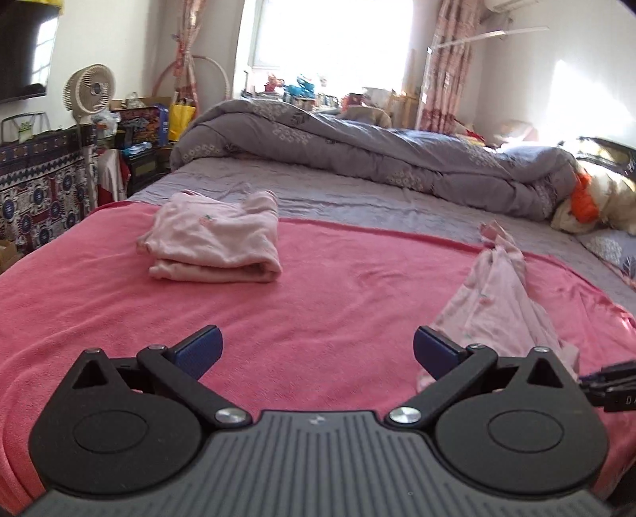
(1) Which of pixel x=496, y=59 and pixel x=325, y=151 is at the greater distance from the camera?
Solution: Pixel x=496, y=59
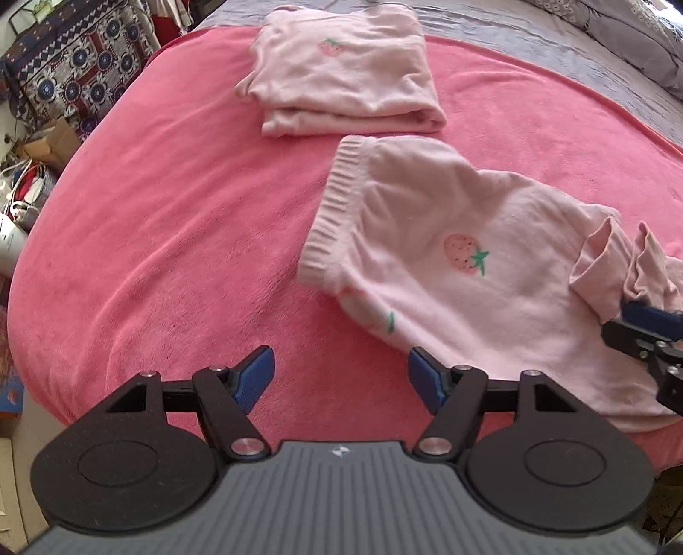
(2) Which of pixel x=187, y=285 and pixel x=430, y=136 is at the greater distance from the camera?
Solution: Pixel x=430, y=136
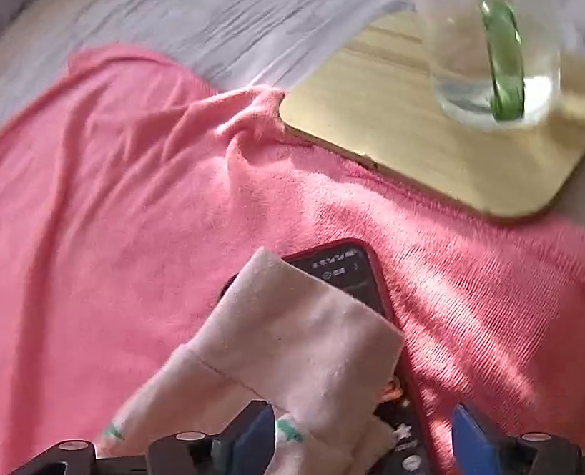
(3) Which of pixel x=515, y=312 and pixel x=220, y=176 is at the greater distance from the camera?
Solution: Pixel x=220, y=176
